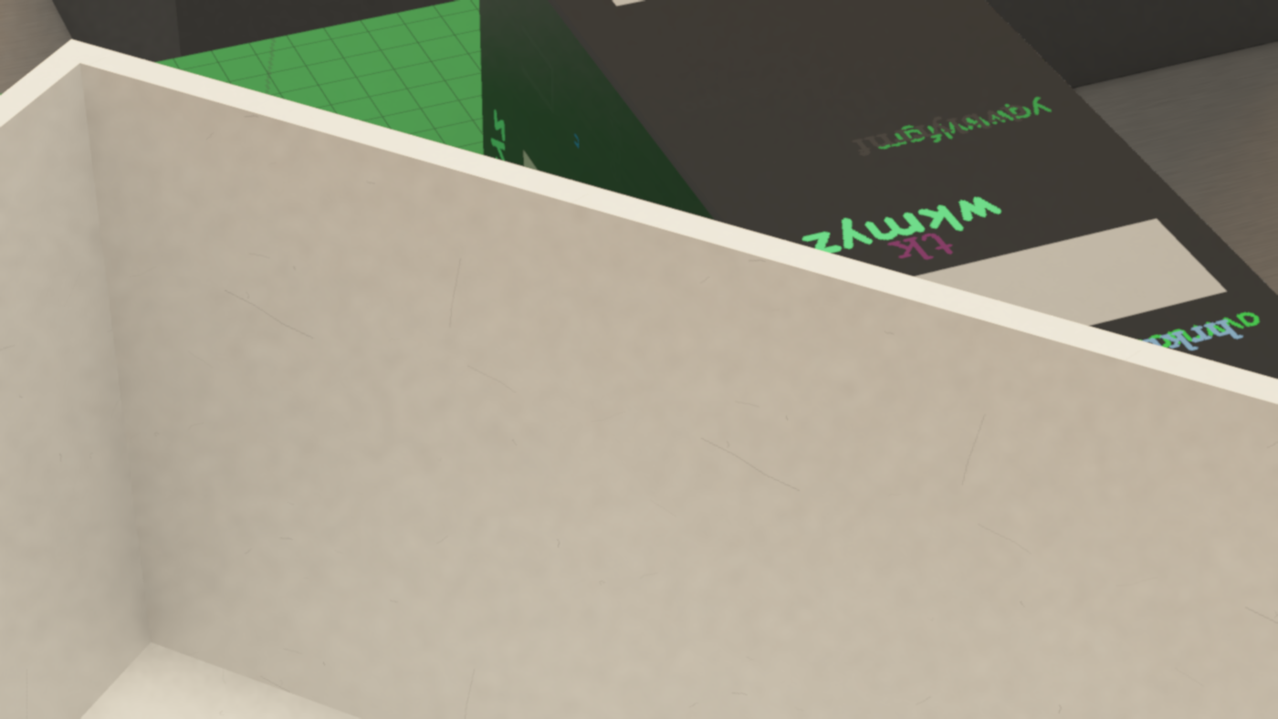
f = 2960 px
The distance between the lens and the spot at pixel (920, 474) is 41.2 centimetres.
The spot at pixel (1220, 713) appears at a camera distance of 41.1 centimetres.
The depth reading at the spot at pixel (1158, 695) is 41.5 centimetres.
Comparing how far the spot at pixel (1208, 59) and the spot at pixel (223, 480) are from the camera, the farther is the spot at pixel (1208, 59).
